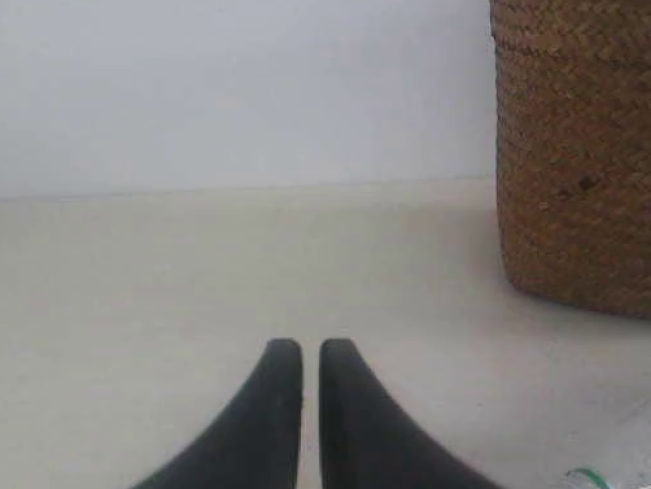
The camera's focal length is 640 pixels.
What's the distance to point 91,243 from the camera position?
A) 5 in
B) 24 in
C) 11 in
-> B
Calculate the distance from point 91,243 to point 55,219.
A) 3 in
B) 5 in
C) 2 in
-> A
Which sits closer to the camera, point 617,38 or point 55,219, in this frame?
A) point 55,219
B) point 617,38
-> B
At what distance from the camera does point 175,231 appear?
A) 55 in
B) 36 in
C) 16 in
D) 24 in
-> D
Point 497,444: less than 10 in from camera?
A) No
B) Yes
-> A
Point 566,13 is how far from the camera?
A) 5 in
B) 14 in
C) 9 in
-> B
